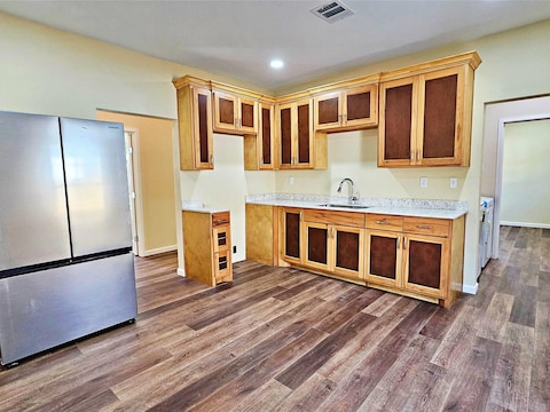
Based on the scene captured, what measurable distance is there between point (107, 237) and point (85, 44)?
1977 millimetres

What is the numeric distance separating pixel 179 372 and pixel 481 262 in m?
4.07

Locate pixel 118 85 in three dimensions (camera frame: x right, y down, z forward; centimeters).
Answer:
(-168, -130, 328)

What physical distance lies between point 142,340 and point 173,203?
3.14 meters

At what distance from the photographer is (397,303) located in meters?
3.10

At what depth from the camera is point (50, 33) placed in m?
2.83

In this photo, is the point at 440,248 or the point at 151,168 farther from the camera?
the point at 151,168

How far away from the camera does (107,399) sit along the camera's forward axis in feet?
6.08

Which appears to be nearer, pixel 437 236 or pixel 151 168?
pixel 437 236

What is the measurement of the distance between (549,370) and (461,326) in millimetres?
644

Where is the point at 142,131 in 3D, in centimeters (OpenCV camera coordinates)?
(-213, -121, 492)

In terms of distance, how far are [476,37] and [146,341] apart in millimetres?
4198

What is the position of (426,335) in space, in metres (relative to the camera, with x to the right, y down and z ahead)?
(1.26, 1.08, 2.48)

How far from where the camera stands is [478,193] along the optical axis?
3.14 m

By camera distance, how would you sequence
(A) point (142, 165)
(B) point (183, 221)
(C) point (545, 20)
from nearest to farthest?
(C) point (545, 20) < (B) point (183, 221) < (A) point (142, 165)

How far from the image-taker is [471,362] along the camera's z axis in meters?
2.12

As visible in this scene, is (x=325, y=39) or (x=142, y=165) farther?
(x=142, y=165)

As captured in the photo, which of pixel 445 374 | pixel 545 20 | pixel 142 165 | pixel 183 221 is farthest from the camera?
pixel 142 165

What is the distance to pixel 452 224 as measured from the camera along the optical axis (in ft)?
9.33

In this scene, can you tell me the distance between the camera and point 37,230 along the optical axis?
2.25m

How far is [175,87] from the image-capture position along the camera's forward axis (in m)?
3.74

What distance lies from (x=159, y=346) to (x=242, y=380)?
816 mm

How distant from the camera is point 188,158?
12.3ft
